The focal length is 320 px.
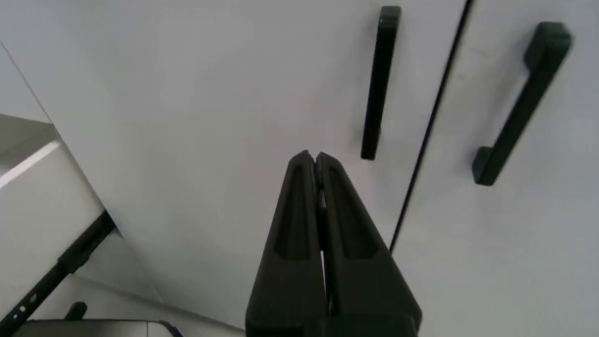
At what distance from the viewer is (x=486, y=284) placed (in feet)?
1.079

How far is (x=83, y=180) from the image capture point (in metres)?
0.436

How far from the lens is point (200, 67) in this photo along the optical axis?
0.813ft

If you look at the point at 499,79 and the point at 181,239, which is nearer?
the point at 499,79

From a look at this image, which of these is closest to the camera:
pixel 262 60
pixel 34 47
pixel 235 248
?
pixel 262 60

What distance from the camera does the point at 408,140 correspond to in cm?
24.3

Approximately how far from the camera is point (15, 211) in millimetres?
359

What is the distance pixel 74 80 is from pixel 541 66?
36.4cm

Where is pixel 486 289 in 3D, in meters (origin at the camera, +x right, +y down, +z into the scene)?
(0.193, 0.125, 0.333)

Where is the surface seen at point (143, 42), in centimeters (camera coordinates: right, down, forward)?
(-12.2, -9.8, 24.7)

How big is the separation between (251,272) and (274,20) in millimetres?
345

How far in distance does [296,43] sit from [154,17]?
0.351 ft

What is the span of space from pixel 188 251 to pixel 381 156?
33.2 centimetres

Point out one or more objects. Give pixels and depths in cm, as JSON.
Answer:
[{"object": "cabinet doors", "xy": [225, 111], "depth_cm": 27.0}]

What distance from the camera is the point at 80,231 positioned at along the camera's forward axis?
1.458ft

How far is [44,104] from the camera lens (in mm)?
335

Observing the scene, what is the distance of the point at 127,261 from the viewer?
0.560 meters

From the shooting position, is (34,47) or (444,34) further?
(34,47)
